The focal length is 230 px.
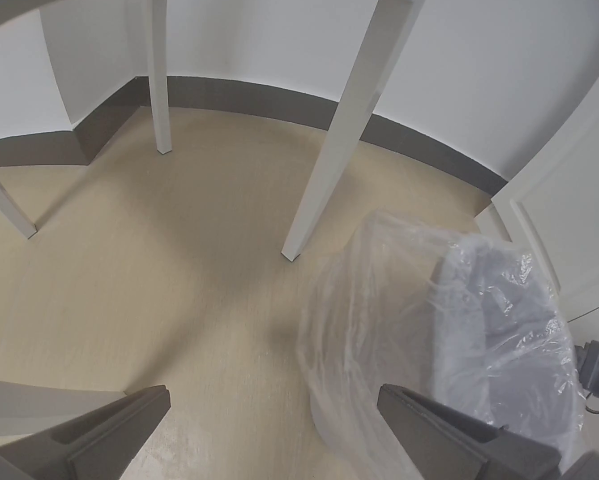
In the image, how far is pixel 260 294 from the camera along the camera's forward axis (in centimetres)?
33.3

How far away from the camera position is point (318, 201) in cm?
27.5

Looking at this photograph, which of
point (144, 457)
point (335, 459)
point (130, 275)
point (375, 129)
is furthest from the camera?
point (375, 129)

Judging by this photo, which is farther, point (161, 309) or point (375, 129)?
point (375, 129)

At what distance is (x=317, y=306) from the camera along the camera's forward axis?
0.35 meters

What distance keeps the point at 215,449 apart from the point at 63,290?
324mm

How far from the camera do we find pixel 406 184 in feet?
2.08

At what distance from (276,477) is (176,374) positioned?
187 millimetres

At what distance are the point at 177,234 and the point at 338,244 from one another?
28.6cm

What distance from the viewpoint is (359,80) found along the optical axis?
16.9cm

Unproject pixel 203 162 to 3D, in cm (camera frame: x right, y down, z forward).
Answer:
(-20.1, -17.0, 46.5)

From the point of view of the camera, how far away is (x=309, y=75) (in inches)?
21.75

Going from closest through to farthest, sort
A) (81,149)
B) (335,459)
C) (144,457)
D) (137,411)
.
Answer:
(137,411) → (144,457) → (335,459) → (81,149)

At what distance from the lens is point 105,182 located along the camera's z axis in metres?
0.37

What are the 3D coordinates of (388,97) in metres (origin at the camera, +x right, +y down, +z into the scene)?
(0.252, -0.402, 0.591)

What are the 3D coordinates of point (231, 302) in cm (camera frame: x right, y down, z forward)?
(-9.7, 8.8, 31.3)

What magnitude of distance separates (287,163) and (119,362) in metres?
0.50

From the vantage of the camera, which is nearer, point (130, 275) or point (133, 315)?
point (133, 315)

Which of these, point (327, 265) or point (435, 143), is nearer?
point (327, 265)

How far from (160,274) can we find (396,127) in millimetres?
729

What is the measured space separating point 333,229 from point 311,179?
20.2 centimetres

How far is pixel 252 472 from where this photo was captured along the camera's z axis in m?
0.19

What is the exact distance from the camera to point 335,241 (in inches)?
17.12
